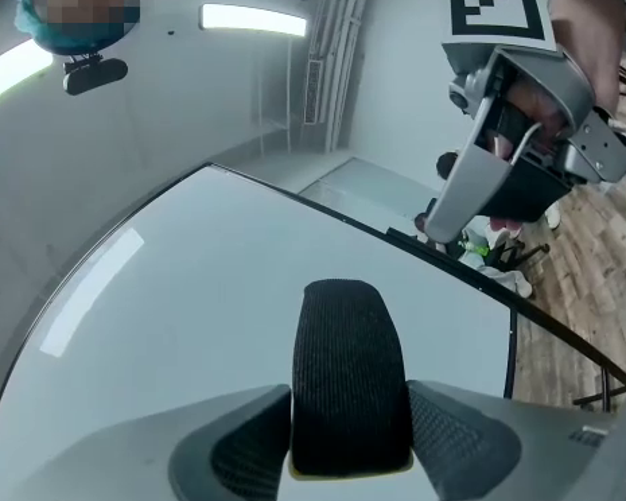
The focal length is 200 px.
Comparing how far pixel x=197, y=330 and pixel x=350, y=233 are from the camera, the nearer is pixel x=197, y=330.
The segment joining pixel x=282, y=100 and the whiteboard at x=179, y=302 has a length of 344.9 centimetres.
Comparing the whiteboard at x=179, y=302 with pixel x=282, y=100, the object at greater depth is pixel x=282, y=100.
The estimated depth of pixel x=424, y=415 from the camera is 6.3 centimetres.
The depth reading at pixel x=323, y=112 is 289.6 centimetres.
